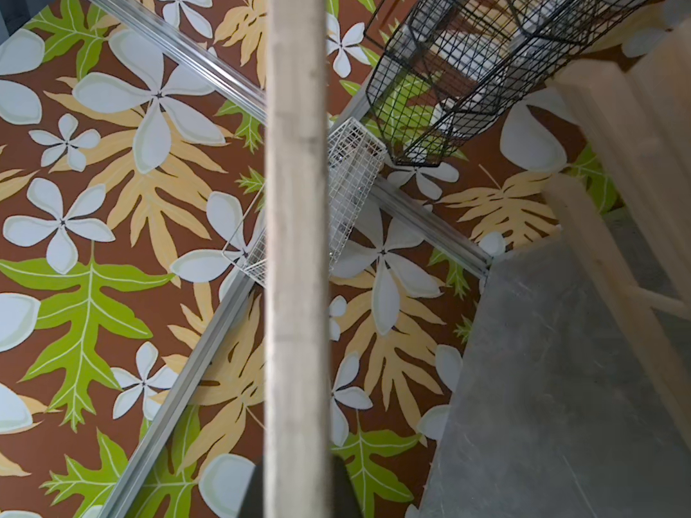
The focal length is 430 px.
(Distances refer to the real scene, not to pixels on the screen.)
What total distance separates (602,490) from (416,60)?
52.2 centimetres

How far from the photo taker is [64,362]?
581 mm

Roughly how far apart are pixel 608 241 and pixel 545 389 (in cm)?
45.2

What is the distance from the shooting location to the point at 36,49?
657mm

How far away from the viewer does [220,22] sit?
69.2cm

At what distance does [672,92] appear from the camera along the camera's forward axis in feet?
0.423

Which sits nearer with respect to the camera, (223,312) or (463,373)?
(223,312)

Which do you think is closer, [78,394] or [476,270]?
[78,394]

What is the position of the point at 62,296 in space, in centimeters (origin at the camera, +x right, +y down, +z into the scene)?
(-41.7, 5.1, 59.6)

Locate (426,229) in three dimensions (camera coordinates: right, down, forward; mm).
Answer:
(160, -59, 904)

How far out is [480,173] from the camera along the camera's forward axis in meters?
0.758

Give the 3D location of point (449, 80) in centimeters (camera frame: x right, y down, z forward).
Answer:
(14.5, -23.9, 62.2)

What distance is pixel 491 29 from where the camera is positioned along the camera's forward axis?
54.0 cm

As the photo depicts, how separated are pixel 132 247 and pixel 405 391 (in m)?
0.530

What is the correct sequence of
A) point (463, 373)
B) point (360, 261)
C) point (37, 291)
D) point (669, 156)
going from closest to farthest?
point (669, 156)
point (37, 291)
point (463, 373)
point (360, 261)

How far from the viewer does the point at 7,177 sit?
597mm

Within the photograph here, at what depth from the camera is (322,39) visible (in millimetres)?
58

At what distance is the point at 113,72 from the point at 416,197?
0.604 metres

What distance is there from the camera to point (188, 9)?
691 millimetres

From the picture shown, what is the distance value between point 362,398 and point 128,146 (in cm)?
56.9

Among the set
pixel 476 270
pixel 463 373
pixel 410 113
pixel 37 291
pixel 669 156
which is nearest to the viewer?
pixel 669 156

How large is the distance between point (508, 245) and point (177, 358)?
2.122ft

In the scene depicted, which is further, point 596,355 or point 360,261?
point 360,261
